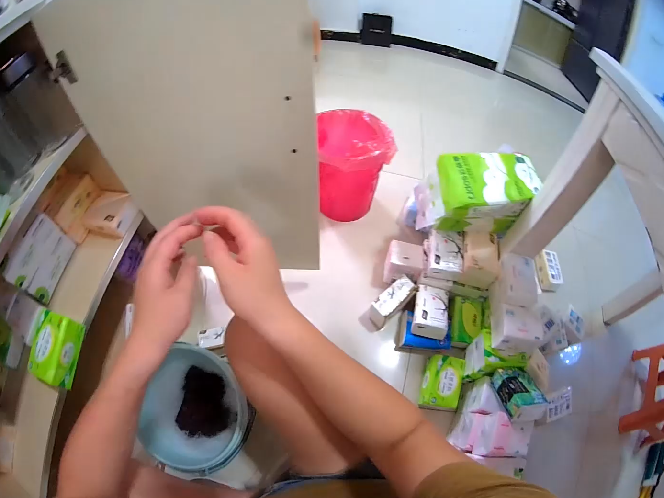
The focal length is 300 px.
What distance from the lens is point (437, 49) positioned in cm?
174.8

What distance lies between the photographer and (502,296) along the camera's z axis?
579 mm

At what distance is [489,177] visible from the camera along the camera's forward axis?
0.565m

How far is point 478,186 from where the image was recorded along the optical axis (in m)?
0.556

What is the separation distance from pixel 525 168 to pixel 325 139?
56.7cm

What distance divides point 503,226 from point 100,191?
37.43 inches

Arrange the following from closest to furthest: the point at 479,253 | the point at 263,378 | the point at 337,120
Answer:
the point at 263,378, the point at 479,253, the point at 337,120

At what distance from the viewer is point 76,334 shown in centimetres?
35.6

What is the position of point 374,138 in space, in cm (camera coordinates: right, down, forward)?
(12.3, -30.9, 78.2)

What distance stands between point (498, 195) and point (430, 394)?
48.2 centimetres

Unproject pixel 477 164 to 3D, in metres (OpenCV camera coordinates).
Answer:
(0.322, -0.185, 0.573)

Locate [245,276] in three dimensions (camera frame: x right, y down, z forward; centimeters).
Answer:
(-7.4, 2.4, 24.7)

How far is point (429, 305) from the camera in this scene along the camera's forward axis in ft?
2.291

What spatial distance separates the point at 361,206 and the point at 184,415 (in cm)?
74.1

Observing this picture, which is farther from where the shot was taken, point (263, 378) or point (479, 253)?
point (479, 253)

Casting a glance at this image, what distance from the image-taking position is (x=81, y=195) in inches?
17.75

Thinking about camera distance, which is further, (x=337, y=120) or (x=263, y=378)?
(x=337, y=120)

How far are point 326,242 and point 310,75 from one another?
0.660 metres

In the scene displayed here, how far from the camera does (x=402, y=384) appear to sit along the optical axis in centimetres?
69.9

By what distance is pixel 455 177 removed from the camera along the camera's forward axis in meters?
0.571

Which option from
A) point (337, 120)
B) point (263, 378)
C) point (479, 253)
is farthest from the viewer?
point (337, 120)

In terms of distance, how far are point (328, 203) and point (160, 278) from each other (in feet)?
2.268

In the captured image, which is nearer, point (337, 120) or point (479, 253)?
point (479, 253)
